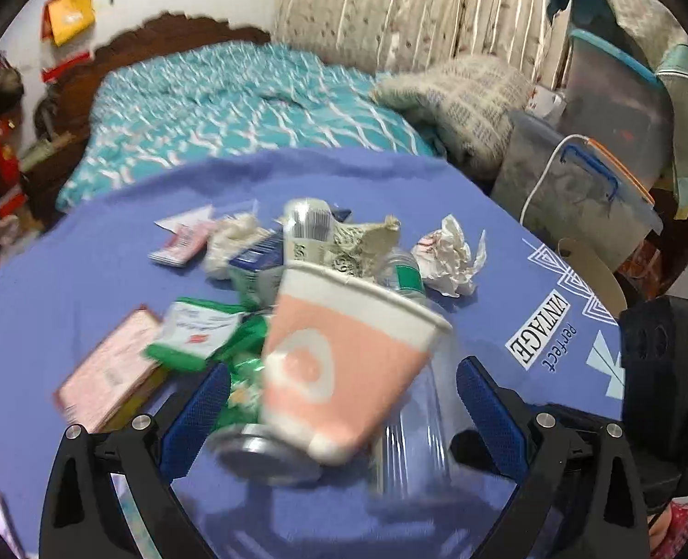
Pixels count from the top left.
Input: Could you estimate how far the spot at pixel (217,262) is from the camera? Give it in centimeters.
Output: 23.6 centimeters.
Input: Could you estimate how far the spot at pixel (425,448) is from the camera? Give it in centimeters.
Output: 16.9 centimeters.
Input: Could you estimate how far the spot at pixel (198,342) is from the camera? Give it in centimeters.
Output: 16.6 centimeters.
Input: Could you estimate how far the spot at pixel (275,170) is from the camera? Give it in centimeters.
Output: 41.4 centimeters.
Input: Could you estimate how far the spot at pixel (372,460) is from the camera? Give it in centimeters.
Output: 12.6 centimeters.
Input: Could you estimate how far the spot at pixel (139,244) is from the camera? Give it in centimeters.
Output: 27.6 centimeters.
